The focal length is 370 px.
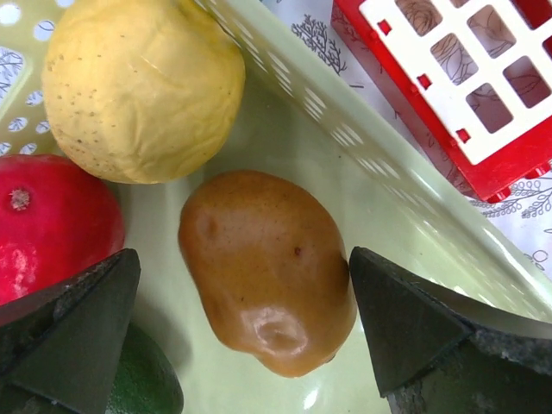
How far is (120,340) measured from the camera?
124mm

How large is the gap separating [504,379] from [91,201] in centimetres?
14.3

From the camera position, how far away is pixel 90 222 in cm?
14.4

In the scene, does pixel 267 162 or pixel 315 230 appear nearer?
pixel 315 230

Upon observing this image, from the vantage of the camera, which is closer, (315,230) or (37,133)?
(315,230)

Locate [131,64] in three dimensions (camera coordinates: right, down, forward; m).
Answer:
(-0.043, -0.043, 0.108)

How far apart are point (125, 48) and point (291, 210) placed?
0.077 meters

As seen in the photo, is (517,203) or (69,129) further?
(517,203)

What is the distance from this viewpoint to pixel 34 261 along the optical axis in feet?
0.430

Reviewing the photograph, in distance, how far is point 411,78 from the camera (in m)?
0.141

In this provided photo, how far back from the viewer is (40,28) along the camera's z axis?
4.90 inches

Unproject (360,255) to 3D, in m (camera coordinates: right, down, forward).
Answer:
(0.031, 0.018, 0.141)

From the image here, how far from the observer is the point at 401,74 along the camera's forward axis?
144 millimetres

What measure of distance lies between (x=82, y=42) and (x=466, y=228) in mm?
122

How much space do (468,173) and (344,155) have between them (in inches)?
2.06

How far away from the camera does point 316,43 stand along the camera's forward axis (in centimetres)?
17.2

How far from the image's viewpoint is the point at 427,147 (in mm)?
163

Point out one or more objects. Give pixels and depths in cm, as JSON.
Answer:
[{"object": "pale green basket", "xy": [394, 216], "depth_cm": 18.0}, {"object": "brown potato", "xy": [270, 285], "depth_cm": 13.3}, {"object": "red fruit", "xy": [23, 224], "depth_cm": 12.9}, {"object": "yellow fruit", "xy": [141, 86], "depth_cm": 11.0}]
